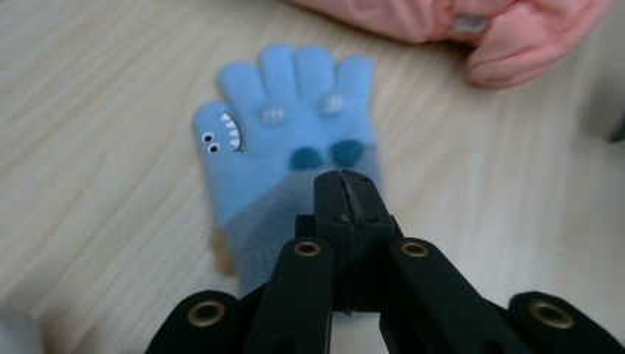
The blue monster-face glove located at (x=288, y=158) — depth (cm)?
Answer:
13.5 cm
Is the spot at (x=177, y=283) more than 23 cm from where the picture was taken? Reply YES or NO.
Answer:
NO
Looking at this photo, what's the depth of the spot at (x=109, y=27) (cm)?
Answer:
17.4 cm
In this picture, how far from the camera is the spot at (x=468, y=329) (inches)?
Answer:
2.0 in
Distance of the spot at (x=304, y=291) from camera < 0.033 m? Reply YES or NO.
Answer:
NO
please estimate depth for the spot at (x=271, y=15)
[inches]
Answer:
7.3 in
